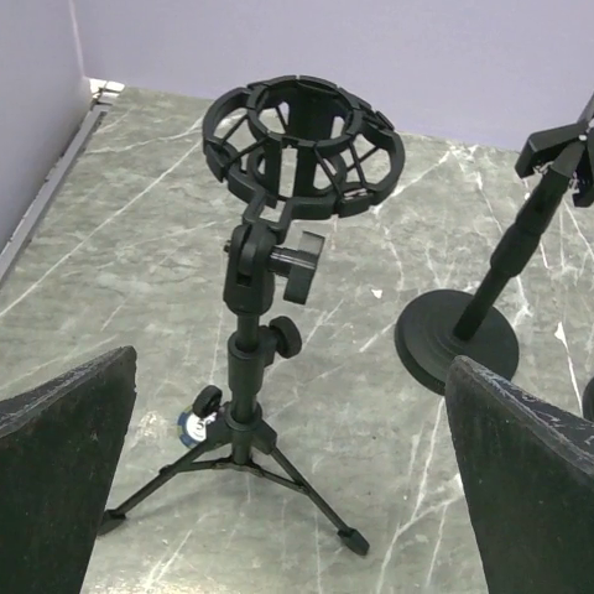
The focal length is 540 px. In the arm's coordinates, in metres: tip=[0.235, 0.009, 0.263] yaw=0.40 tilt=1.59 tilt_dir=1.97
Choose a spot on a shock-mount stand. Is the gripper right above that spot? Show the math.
Shock-mount stand: pixel (303, 98)
Spot straight below the gripper: (247, 578)
Gap right in the image ≈ 0.002 m
Gap up in the image ≈ 0.165 m
Image right, in the arm's axes = (cos(yaw), sin(yaw)) = (cos(0.40), sin(0.40)) = (0.921, 0.389)
Image up, in the arm's axes = (-sin(yaw), cos(yaw)) = (-0.389, 0.921)
Move = gap right * image right + gap up * image up = 0.002 * (0.921, 0.389) + 0.165 * (-0.389, 0.921) = (-0.062, 0.153) m
Target = tip + move = (0.235, 0.009) + (-0.062, 0.153) = (0.173, 0.162) m
Distance to move = sqrt((-0.062)^2 + 0.153^2) = 0.165 m
Lined up (within 0.02 m)? 0.165 >= 0.02, so no
